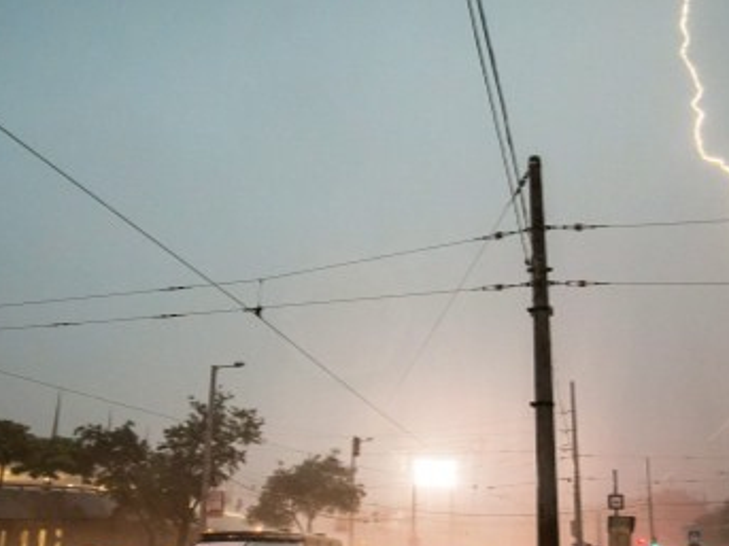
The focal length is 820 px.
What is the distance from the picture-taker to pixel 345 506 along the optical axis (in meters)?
69.3

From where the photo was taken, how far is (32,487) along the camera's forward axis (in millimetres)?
45872

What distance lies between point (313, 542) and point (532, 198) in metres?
17.3

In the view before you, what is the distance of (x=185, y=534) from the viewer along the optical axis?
48.9 m

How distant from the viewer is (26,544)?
42.5 meters

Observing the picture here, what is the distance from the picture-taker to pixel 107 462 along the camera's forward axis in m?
48.4

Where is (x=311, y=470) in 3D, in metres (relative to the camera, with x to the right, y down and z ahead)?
(-4.46, 16.95, 70.54)

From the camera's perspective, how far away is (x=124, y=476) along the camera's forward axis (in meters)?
48.0

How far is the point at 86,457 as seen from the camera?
48074 mm

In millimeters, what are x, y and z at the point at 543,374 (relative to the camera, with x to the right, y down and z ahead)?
(3621, 2063, 16438)

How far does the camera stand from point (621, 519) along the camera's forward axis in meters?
26.8

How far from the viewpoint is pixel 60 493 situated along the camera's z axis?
150 ft

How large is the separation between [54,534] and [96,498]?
157 inches

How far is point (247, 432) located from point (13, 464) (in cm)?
1326

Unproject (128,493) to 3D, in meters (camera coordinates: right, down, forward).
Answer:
(-13.50, 12.72, 47.75)
